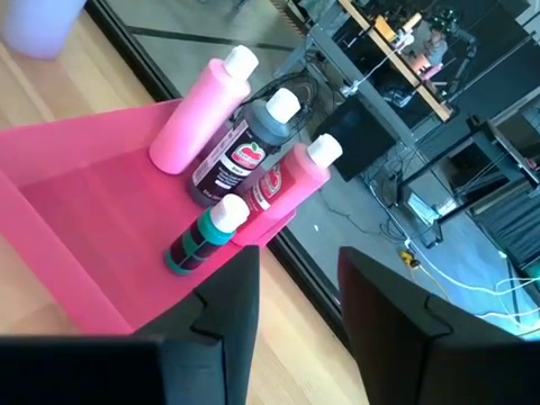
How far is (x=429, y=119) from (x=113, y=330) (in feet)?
9.672

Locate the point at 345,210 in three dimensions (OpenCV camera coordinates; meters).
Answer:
(0.531, 0.058, 2.560)

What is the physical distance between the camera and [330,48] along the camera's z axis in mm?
2899

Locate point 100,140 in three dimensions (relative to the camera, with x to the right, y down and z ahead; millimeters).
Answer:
(-161, -60, 346)

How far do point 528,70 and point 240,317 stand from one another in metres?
5.038

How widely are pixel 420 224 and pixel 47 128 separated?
318.3cm

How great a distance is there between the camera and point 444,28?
3.093 metres

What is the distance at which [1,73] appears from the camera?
35.6 centimetres

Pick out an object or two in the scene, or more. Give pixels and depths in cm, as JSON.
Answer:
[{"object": "pink tray", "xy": [80, 241], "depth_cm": 31.2}]

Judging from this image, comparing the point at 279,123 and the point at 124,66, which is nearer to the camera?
the point at 279,123

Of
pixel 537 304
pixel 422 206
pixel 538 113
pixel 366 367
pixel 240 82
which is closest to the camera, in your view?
pixel 366 367

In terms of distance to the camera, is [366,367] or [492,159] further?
[492,159]

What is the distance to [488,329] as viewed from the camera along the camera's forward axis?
0.201 feet

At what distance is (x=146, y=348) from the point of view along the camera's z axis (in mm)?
35

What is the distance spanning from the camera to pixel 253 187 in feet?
1.298

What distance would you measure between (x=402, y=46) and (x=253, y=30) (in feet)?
5.154

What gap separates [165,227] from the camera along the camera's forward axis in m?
0.381

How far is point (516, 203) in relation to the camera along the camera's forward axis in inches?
171.50
